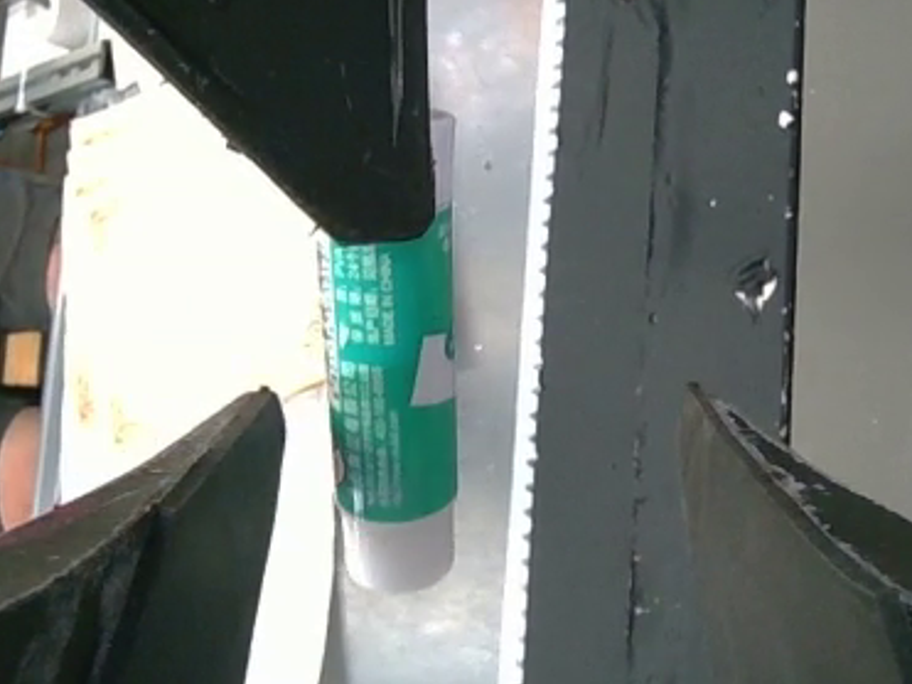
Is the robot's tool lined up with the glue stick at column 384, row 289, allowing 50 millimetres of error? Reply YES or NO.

YES

